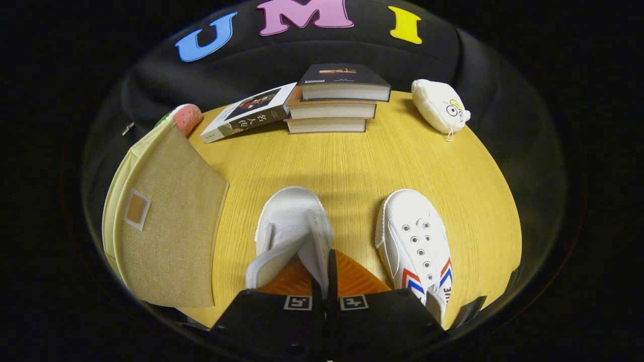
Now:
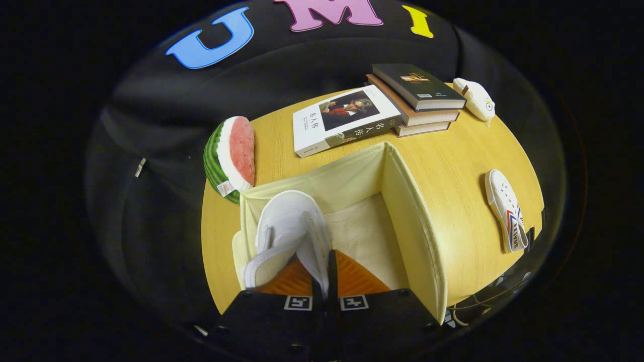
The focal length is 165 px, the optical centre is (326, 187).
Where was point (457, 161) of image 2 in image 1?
[348, 169]
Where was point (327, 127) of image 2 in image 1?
[227, 118]
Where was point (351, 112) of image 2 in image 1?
[251, 106]
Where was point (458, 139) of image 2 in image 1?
[375, 145]
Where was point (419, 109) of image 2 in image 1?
[308, 98]
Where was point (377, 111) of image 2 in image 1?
[267, 104]
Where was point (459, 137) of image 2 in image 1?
[378, 144]
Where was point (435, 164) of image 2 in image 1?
[309, 166]
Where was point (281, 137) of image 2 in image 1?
hidden
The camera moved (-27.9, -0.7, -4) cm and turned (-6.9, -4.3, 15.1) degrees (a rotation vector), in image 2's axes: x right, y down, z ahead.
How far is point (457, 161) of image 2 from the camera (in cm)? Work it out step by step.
In image 1: (348, 169)
Lens distortion: too large to triangulate
Depth ≈ 31.1 cm
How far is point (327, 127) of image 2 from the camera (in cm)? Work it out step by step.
In image 1: (227, 118)
Lens distortion: too large to triangulate
Depth ≈ 36.5 cm
